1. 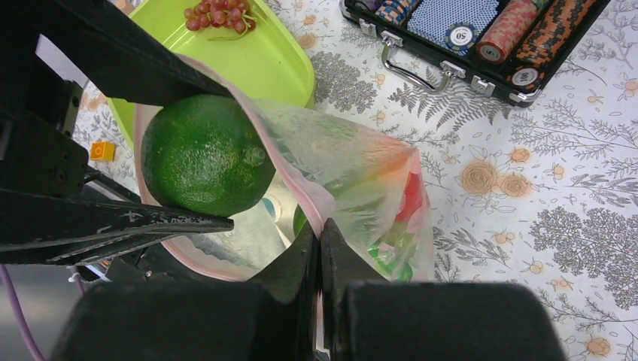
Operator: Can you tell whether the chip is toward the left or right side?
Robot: Right
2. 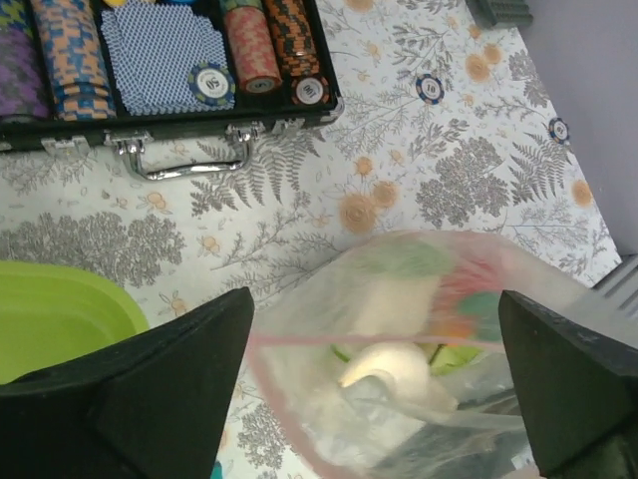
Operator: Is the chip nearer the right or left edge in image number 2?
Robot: Left
